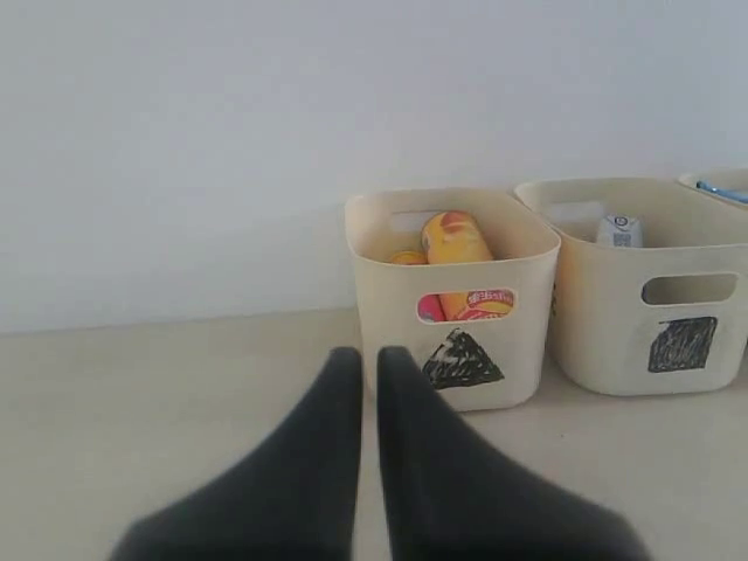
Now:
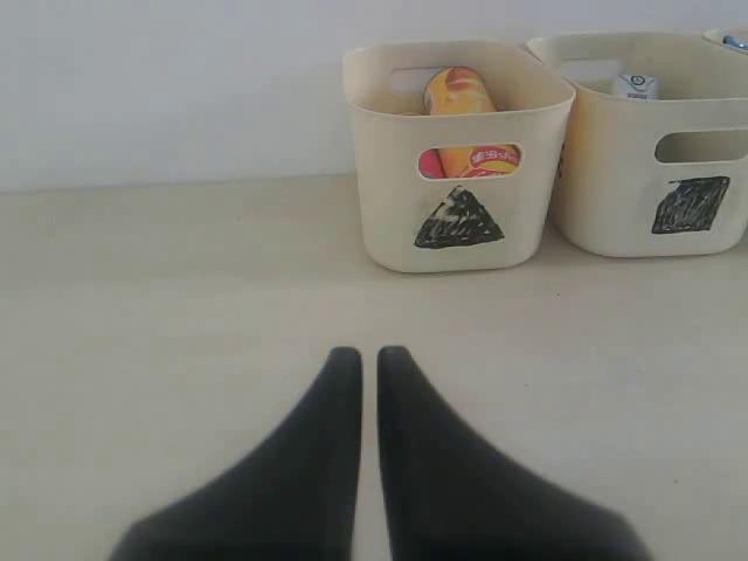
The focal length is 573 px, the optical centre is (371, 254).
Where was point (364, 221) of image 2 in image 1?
[366, 361]
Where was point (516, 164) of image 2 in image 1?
[510, 305]
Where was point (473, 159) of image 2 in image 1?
[470, 300]
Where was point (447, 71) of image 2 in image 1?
[442, 215]
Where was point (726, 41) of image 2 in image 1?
[699, 186]
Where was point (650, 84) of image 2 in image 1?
[633, 224]
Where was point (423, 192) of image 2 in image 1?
[423, 334]
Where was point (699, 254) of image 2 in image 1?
[698, 391]
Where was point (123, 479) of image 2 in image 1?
out of view
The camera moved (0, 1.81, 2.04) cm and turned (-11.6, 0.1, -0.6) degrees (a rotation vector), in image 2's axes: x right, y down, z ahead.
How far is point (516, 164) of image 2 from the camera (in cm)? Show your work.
Same point in image 1: (510, 305)
Lens distortion: small
Corrected for the turn = (510, 305) rotated by (11.6, -0.1, 0.6) degrees = (509, 190)
Parallax in y = 190 - 164 = 26 px
Pixels from centre = 190 - 254 = -64 px
Depth = (focal length · move down - pixels from centre · move ahead) / parallax = (573 · 1.81 - (-64) · 2.04) / 26 = (1037.13 - (-130.56)) / 26 = 1167.69 / 26 = 44.9 cm
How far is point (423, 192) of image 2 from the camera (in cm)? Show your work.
Same point in image 1: (423, 334)
Lens distortion: small
Corrected for the turn = (423, 334) rotated by (11.6, -0.1, 0.6) degrees = (421, 218)
Parallax in y = 218 - 192 = 26 px
Pixels from centre = 218 - 254 = -36 px
Depth = (focal length · move down - pixels from centre · move ahead) / parallax = (573 · 1.81 - (-36) · 2.04) / 26 = (1037.13 - (-73.44)) / 26 = 1110.57 / 26 = 42.7 cm
